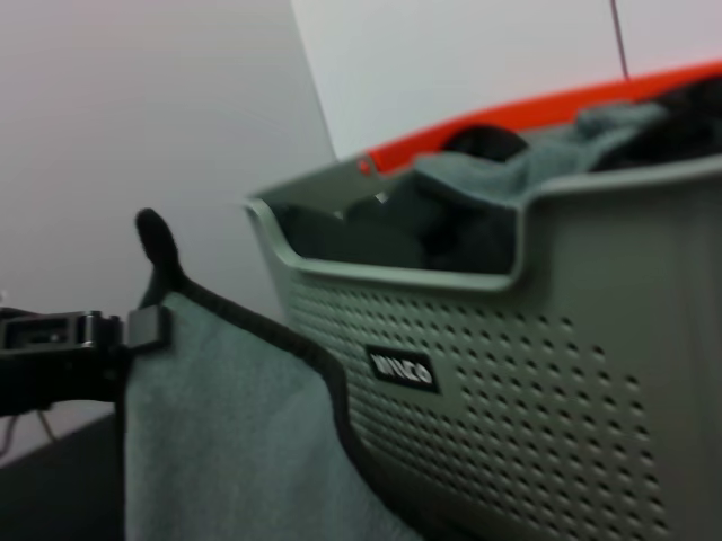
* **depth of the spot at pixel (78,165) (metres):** 0.667
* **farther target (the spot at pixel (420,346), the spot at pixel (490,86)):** spot at pixel (490,86)
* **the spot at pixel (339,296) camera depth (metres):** 0.363
